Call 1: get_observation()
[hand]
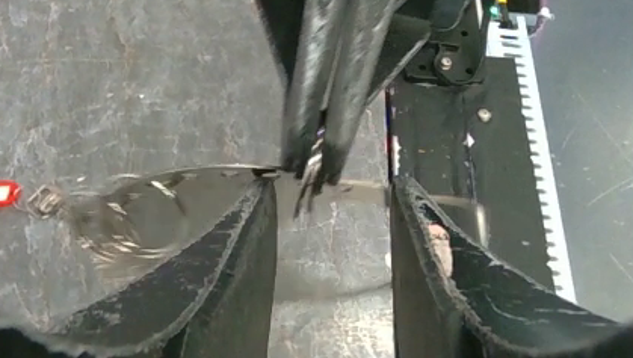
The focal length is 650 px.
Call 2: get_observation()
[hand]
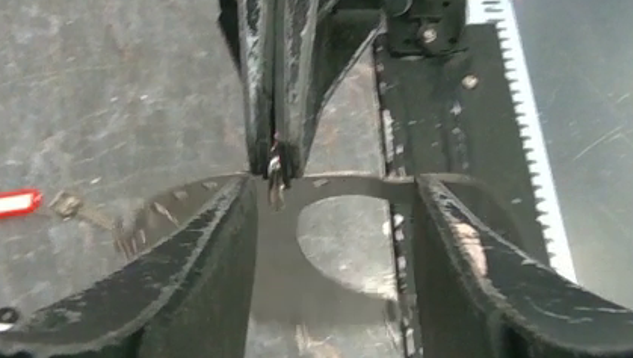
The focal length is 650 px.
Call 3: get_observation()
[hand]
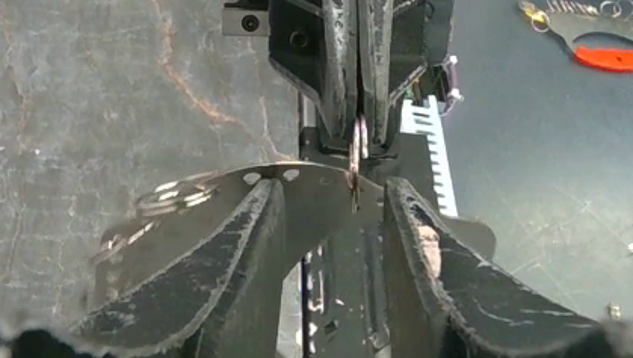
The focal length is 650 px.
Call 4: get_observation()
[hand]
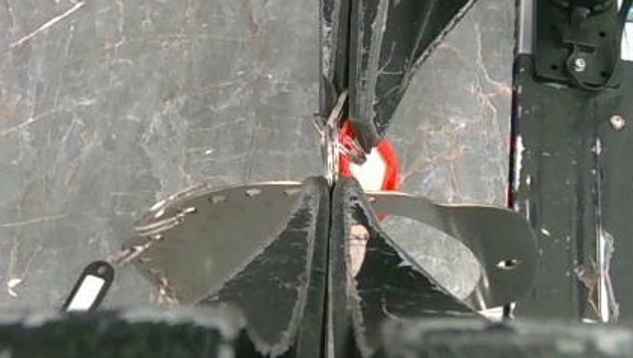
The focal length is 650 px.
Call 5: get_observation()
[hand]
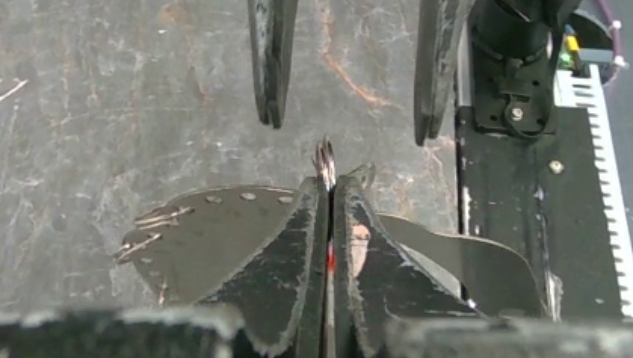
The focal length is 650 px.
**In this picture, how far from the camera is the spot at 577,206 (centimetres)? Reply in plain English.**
51.0 cm.

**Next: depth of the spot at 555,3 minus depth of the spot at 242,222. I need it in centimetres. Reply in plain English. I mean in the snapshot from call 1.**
by 47.8 cm

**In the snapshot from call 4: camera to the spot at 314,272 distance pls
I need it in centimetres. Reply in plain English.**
Maybe 9.6 cm.

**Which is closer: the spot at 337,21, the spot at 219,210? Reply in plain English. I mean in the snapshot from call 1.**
The spot at 337,21, it seems.

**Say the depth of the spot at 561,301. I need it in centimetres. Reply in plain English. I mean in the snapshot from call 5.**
Around 47.4 cm.

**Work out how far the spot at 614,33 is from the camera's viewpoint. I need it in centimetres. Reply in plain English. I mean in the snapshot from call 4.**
Around 52.1 cm.

